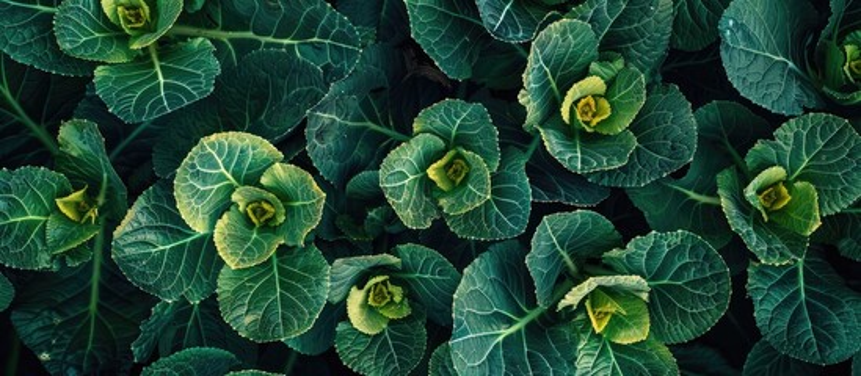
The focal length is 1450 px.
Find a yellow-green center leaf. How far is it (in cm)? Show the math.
Location: (220, 174)
Endpoints: (179, 212), (259, 137)
Span in the image = √((259 - 179)² + (212 - 137)²) = 110 px
True span ≈ 14.4 cm
Distance = focal length × true span / span in the image = 1450 × 14.4 / 110 = 189.8 cm
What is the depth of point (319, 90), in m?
1.928
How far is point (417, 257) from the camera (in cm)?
193.8
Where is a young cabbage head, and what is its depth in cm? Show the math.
Location: (377, 304)
Endpoints: (350, 317), (405, 292)
Span in the image = √((405 - 350)² + (317 - 292)²) = 60 px
True span ≈ 8.2 cm
Distance = focal length × true span / span in the image = 1450 × 8.2 / 60 = 198.2 cm
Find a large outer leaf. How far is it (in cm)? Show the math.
Location: (701, 174)
Endpoints: (667, 231), (744, 107)
Span in the image = √((744 - 667)² + (231 - 107)²) = 146 px
True span ≈ 20.0 cm
Distance = focal length × true span / span in the image = 1450 × 20.0 / 146 = 198.6 cm
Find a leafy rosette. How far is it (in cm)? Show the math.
Location: (236, 231)
Endpoints: (148, 190), (326, 292)
Span in the image = √((326 - 148)² + (292 - 190)²) = 205 px
True span ≈ 27.4 cm
Distance = focal length × true span / span in the image = 1450 × 27.4 / 205 = 193.8 cm
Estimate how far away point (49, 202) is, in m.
1.994
